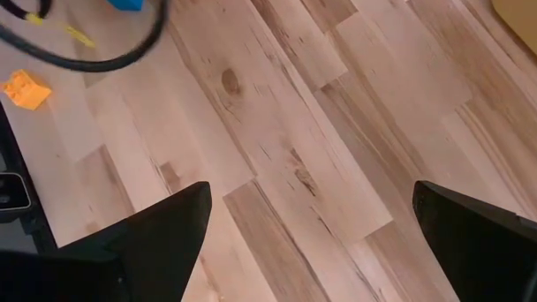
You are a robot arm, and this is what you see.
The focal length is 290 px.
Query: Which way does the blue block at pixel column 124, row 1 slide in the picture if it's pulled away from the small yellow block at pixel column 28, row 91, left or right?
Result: right
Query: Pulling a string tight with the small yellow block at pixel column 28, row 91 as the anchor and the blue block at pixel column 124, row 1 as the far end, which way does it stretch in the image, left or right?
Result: right
